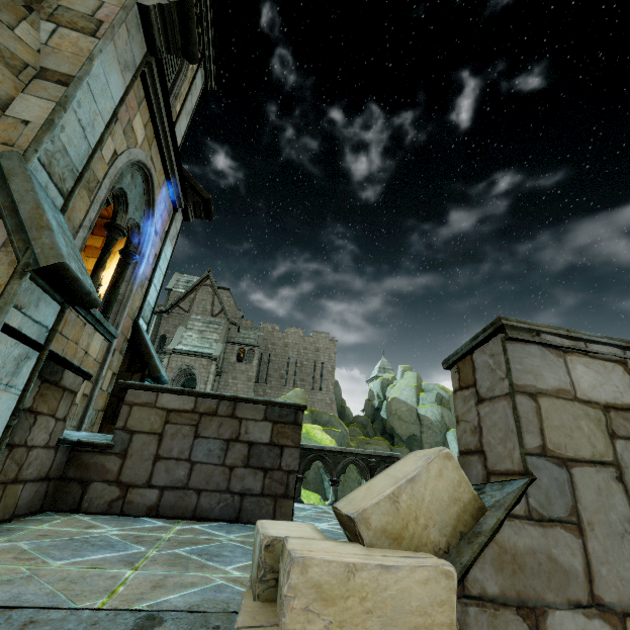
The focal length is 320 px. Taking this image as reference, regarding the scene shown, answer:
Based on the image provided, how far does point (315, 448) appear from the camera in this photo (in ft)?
25.3

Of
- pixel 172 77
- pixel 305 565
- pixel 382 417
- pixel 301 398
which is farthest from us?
pixel 382 417

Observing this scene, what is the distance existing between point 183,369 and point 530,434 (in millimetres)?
31378

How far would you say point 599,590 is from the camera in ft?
5.05

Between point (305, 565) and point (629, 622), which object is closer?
point (305, 565)

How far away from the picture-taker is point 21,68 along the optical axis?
3592 mm

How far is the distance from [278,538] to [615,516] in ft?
5.74

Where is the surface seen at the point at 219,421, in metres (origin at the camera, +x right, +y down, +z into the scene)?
(-1.38, 1.54, 4.68)

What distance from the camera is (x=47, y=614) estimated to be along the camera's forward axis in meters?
1.49

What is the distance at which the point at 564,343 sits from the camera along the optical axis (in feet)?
6.84

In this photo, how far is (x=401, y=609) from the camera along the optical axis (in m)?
1.27

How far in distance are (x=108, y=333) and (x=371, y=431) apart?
3868cm

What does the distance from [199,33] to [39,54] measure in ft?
27.4

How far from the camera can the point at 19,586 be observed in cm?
185

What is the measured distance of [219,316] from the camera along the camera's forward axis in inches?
1423

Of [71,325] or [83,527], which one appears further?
[71,325]

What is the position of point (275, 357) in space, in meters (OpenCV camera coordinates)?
(-4.72, 5.07, 38.35)

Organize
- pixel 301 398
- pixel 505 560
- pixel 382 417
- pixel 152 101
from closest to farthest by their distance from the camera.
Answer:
pixel 505 560 < pixel 152 101 < pixel 301 398 < pixel 382 417

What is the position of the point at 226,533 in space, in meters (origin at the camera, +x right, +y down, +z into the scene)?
(-1.01, 2.46, 3.64)

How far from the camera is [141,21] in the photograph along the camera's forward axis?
16.1 feet

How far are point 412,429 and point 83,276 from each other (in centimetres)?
3887

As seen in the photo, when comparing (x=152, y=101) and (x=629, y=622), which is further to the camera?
(x=152, y=101)

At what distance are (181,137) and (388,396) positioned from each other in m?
38.2
